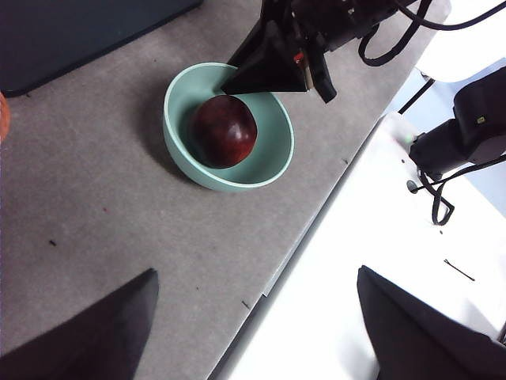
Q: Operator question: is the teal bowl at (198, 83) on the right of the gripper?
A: Nope
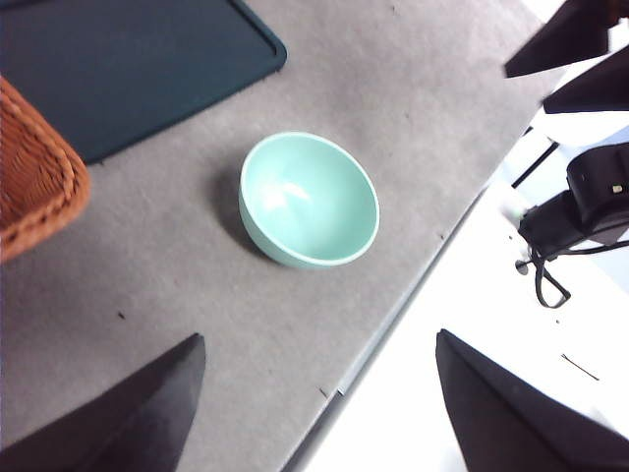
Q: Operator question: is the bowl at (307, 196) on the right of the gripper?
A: Nope
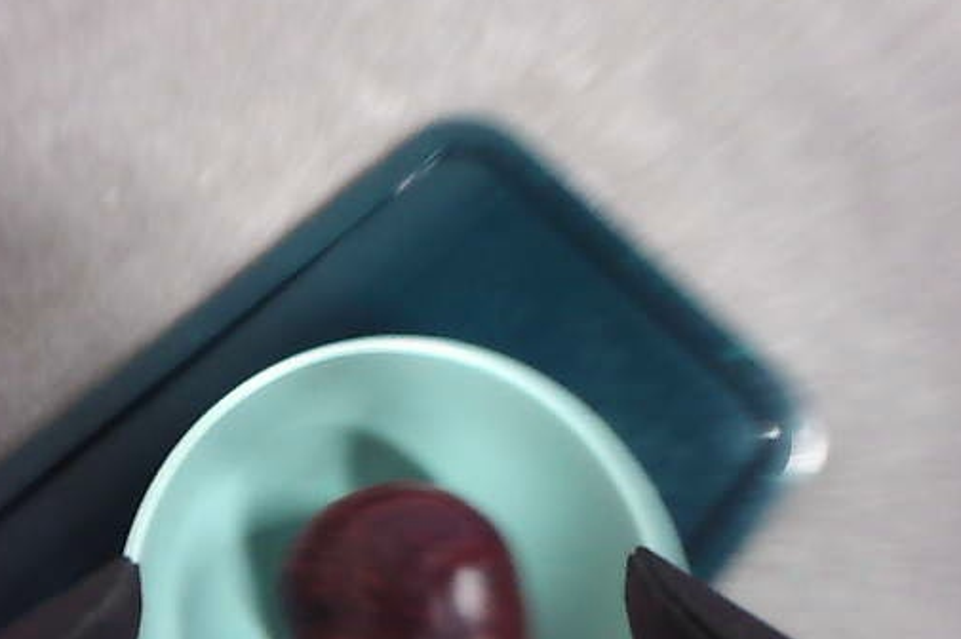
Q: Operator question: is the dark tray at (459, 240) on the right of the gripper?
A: Yep
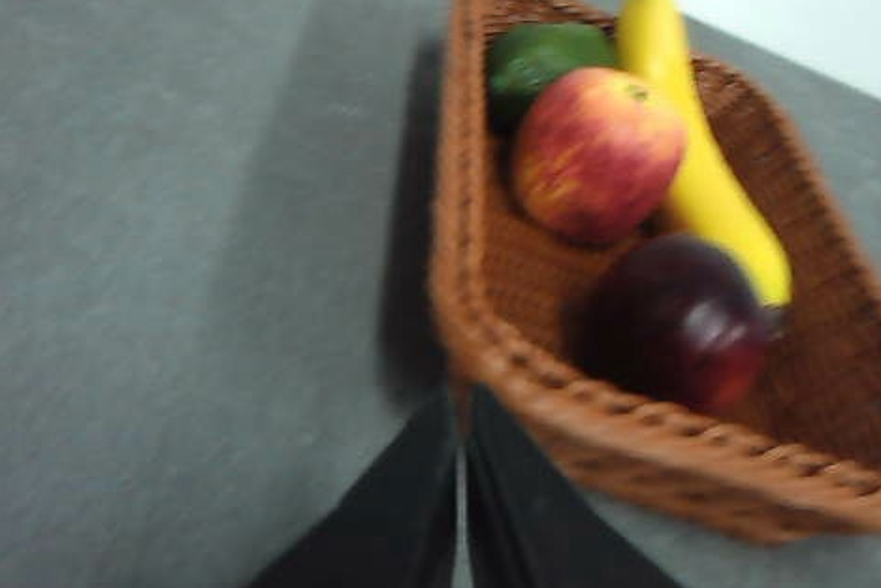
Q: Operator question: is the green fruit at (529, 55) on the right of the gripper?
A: Yep
